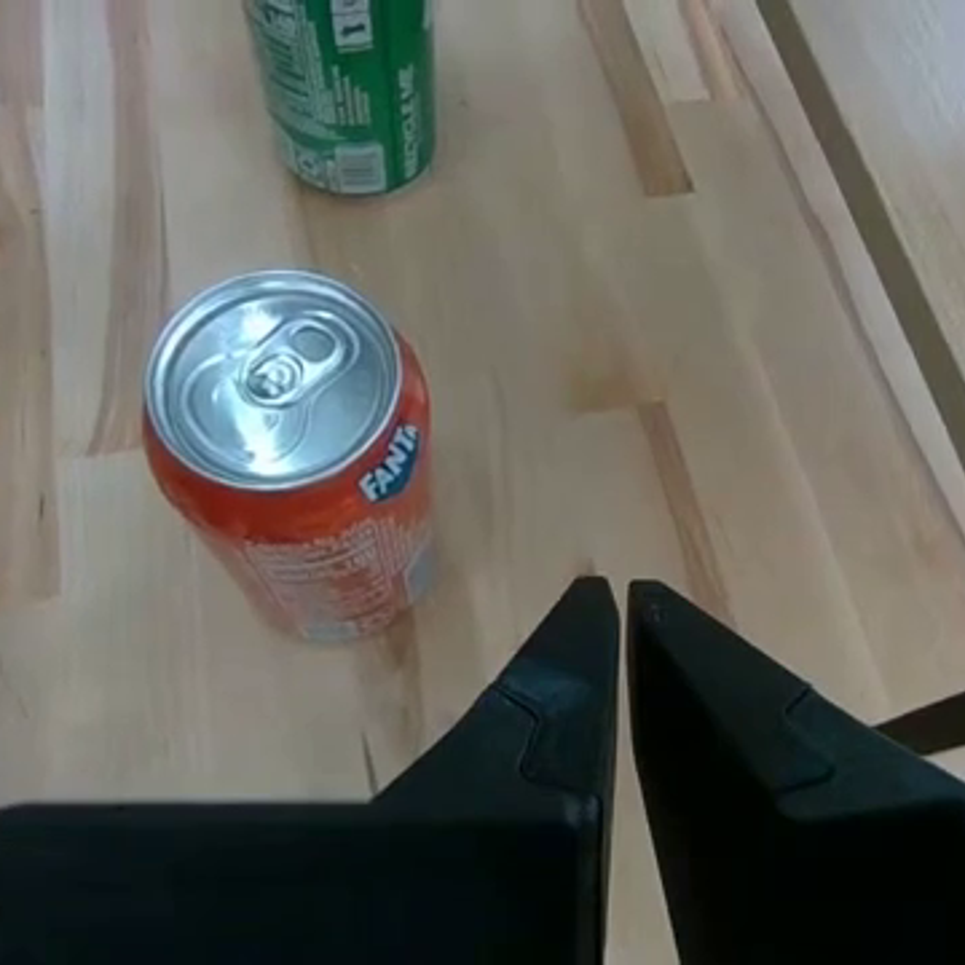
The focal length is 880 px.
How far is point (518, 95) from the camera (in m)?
0.39
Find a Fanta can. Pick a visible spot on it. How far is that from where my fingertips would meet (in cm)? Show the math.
Where the fingertips would meet: pixel (641, 624), depth: about 10.9 cm
Fanta can: pixel (296, 440), depth: about 18.5 cm
Forward = object depth - fingertip depth = 18.5 - 10.9 = 7.6 cm
Right of the fingertips: about -6.6 cm
Down from the fingertips: about -2.6 cm
Straight-line distance = sqrt(forward^2 + right^2 + down^2) = sqrt(7.6^2 + (-6.6)^2 + (-2.6)^2) = 10.4 cm
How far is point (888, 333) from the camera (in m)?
0.36
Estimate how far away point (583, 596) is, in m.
0.10
